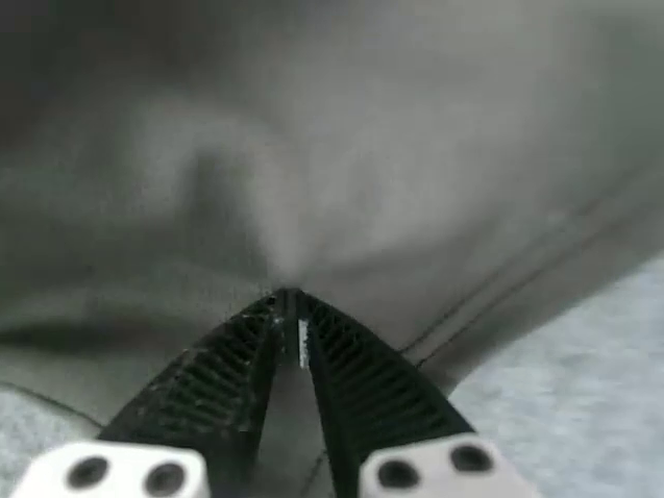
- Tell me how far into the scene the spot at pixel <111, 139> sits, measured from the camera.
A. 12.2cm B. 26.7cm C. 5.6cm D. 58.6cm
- A
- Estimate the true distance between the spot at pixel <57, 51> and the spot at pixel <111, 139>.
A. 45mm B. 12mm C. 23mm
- C
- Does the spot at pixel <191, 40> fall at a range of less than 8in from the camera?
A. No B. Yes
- B
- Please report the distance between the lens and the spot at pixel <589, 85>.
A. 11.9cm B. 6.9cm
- A
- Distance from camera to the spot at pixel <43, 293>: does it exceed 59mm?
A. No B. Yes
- B
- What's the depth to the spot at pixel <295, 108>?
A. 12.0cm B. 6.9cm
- A
